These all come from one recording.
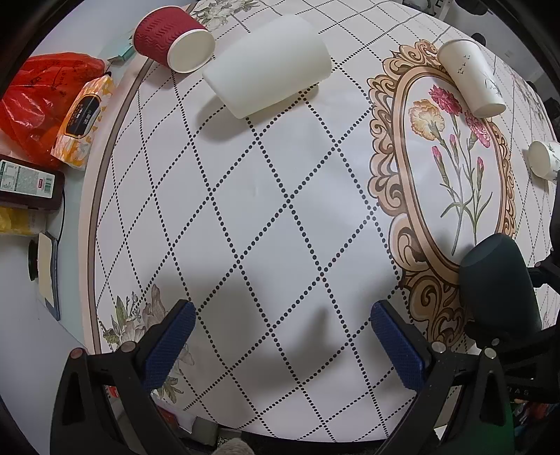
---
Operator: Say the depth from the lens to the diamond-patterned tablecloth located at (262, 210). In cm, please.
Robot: 27.4 cm.
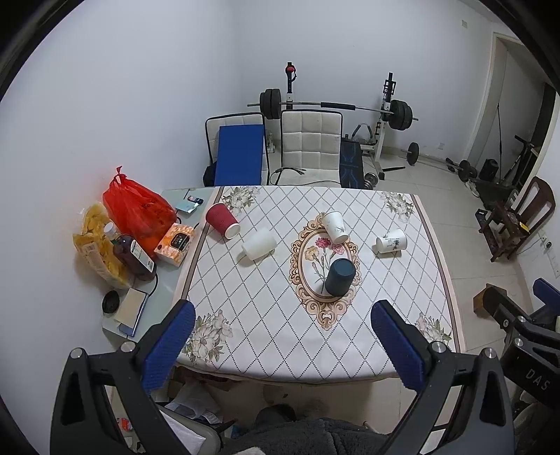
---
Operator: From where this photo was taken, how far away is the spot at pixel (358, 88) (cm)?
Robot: Maybe 183.6 cm.
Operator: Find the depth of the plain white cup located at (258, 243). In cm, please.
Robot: It's 63.9 cm away.
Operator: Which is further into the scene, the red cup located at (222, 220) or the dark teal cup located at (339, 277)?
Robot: The farther one is the red cup.
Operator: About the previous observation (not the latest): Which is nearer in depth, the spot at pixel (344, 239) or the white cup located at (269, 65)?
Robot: Going with the white cup located at (269, 65).
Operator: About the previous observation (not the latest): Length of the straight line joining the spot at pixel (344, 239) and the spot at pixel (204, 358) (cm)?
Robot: Best guess: 26.6 cm.
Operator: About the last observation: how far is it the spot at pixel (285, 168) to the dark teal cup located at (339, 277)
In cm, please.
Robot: Close to 116.1 cm.
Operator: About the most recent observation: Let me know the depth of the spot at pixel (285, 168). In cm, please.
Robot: Looks like 149.7 cm.
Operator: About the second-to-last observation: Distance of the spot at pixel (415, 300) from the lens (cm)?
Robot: Approximately 24.7 cm.
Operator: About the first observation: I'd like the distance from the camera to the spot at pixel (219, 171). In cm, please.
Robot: The spot at pixel (219, 171) sits about 28.2 cm away.
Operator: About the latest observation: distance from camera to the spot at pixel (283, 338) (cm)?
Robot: 51.7 cm from the camera.
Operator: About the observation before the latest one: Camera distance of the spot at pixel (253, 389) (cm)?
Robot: 26.5 cm from the camera.
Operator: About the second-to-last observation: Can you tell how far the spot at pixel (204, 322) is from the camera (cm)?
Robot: Somewhere near 27.7 cm.
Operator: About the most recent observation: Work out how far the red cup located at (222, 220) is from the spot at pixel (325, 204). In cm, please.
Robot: Around 39.1 cm, point to point.
